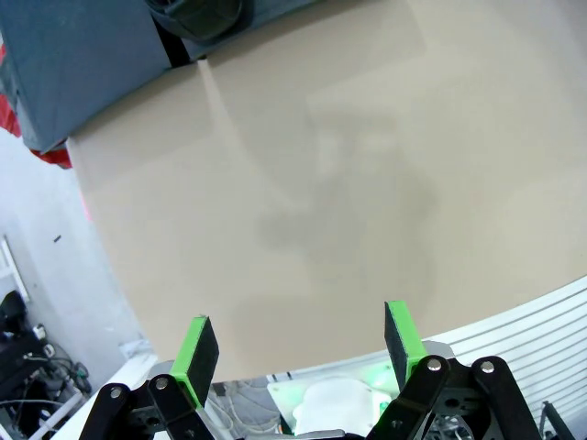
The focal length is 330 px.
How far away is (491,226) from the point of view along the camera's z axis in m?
0.318

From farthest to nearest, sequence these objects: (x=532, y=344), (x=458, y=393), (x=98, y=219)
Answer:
(x=532, y=344), (x=98, y=219), (x=458, y=393)

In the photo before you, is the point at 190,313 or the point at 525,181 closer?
the point at 525,181

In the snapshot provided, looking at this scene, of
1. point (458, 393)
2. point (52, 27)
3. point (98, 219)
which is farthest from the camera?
point (98, 219)

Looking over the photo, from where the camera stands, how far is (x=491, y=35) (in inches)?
10.50

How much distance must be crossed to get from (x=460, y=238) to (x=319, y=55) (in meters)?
0.243

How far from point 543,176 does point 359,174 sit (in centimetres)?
21.3

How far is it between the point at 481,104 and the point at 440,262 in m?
0.175

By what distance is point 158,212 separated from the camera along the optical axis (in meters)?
0.382

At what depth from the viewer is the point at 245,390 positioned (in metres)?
1.526

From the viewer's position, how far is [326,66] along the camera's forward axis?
0.309 metres

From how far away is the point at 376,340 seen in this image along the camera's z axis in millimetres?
375

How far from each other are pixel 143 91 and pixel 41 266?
2.019 meters

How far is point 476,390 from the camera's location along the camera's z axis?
0.082 meters

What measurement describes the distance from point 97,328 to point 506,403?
7.000 feet

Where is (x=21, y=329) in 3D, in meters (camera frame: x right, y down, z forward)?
(-2.148, 0.813, 1.871)

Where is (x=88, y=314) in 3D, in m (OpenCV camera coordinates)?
(-1.249, 0.537, 1.686)

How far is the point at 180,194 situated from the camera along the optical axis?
371 millimetres

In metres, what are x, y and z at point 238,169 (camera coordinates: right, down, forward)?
(-0.061, -0.061, 0.352)

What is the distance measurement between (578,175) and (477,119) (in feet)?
0.494

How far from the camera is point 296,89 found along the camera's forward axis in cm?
32.0

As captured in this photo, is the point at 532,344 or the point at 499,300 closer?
the point at 499,300

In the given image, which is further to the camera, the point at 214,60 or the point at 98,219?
the point at 98,219
